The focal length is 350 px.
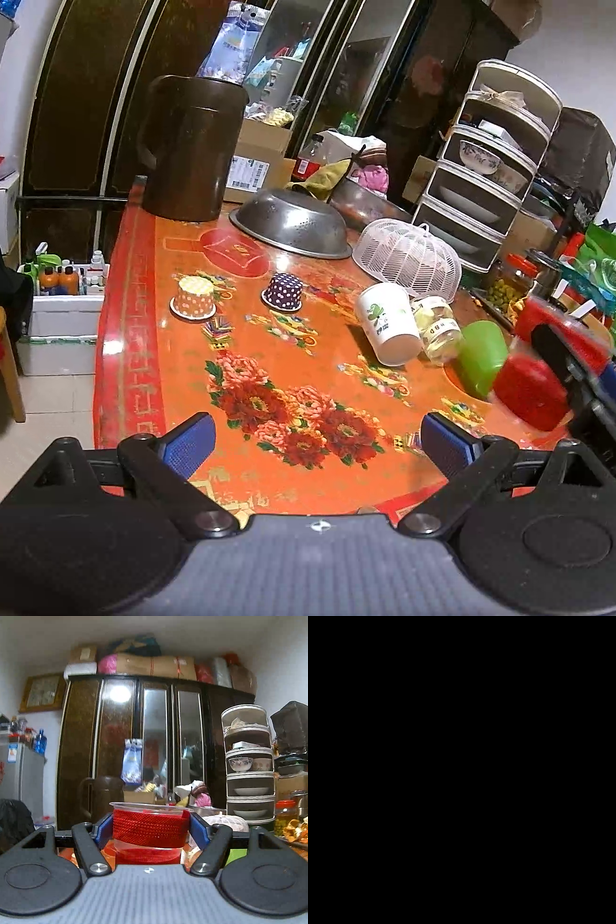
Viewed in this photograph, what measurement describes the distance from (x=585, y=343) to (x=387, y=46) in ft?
4.859

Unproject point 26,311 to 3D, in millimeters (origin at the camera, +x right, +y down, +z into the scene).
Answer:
(-854, -8, 820)

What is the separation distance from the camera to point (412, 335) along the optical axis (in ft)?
1.217

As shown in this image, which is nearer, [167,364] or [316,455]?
[316,455]

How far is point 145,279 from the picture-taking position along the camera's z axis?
389 millimetres

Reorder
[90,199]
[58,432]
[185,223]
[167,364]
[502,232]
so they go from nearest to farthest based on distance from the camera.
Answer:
[167,364]
[185,223]
[502,232]
[58,432]
[90,199]

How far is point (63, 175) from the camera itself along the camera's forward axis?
923 mm

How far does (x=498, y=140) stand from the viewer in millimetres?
636

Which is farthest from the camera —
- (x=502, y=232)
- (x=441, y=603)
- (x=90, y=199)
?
(x=90, y=199)

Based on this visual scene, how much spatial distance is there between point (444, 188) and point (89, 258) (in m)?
1.201

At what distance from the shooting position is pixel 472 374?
40.8 centimetres

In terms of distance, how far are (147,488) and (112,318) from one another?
0.291 metres

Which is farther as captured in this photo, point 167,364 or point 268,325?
point 268,325

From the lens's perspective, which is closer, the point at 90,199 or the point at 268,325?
the point at 268,325

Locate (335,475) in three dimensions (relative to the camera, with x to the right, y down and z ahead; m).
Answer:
(0.020, 0.127, 0.247)

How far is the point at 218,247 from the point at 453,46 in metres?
1.531

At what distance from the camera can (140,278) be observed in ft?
1.268

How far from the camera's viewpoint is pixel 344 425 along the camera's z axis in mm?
297

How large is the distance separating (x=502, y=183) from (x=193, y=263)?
2.362 ft

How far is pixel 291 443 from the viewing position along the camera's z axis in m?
0.261

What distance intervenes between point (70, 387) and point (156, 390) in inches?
43.69

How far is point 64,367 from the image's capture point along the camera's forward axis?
1053mm

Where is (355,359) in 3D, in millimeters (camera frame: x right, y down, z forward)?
(53, 58, 392)
